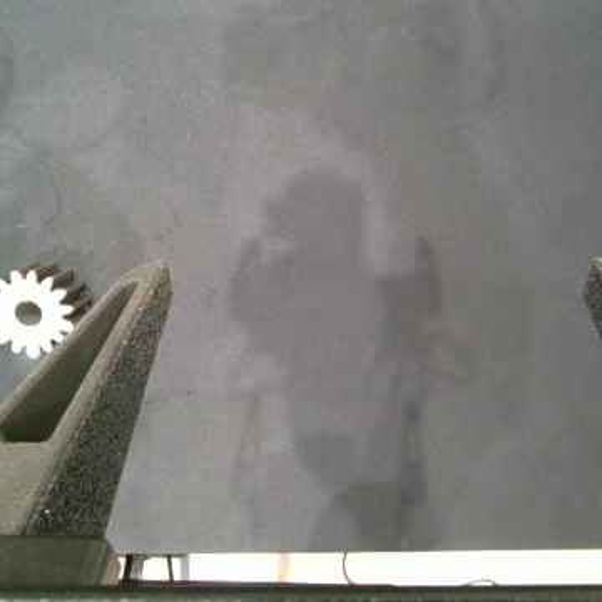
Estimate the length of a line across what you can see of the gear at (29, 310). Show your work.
Physical size ~ 5.1 cm
Edges: (6, 342), (59, 271)
Size in the image = sqrt((59 - 6)**2 + (342 - 271)**2) = 89 px
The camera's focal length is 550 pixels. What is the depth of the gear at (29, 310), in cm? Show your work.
Distance = focal length * physical size / size in the image = 550 * 5.1 / 89 = 31.5 cm
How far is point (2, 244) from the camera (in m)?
0.33
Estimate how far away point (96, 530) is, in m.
0.09
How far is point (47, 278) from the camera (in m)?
0.32
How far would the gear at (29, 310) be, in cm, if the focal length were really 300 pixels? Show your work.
Distance = focal length * physical size / size in the image = 300 * 5.1 / 89 = 17.2 cm
